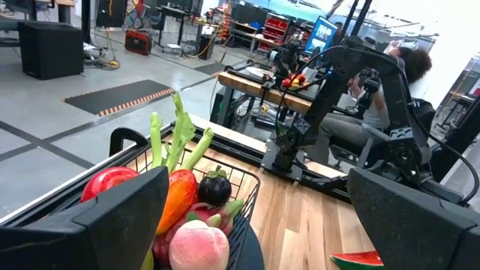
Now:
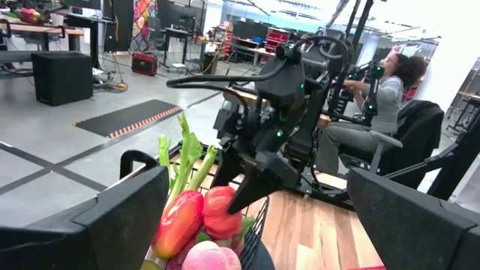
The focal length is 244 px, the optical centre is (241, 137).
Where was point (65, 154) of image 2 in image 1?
[53, 130]
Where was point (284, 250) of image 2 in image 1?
[271, 233]
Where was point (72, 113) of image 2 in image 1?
[61, 88]
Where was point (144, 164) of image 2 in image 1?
[135, 143]
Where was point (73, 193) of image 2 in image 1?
[60, 169]
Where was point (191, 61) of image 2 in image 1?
[187, 42]
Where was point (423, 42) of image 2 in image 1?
[420, 39]
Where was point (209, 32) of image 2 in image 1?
[207, 14]
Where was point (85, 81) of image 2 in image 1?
[76, 56]
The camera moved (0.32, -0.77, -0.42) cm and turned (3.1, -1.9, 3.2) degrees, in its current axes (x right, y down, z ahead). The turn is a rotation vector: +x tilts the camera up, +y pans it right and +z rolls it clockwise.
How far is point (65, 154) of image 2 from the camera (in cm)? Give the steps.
In image 1: (53, 130)
Lens distortion: small
Corrected for the turn = (53, 130) rotated by (-3.1, 1.9, -3.2) degrees = (66, 153)
Parallax in x = 66 - 65 = 1 px, too small to triangulate
Depth ≈ 215.5 cm
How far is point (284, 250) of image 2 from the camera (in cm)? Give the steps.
In image 1: (271, 233)
Lens distortion: small
Corrected for the turn = (271, 233) rotated by (-3.1, 1.9, -3.2) degrees = (286, 247)
Parallax in y = 247 - 250 = -3 px, too small to triangulate
Depth ≈ 51.3 cm
